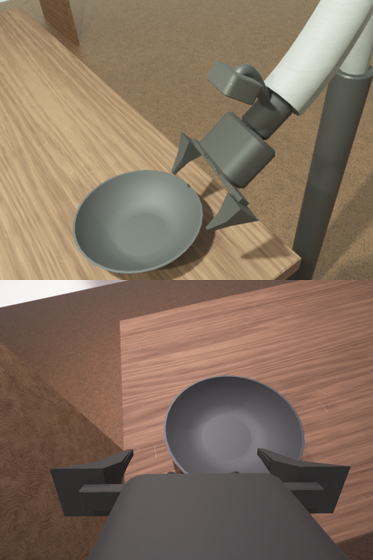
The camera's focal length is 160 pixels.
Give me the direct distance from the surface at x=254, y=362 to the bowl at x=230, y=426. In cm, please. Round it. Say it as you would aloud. Seventeen centimetres.
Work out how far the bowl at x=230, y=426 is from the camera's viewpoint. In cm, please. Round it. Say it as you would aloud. Twenty-five centimetres.
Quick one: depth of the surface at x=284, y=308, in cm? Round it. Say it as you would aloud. Forty-four centimetres.
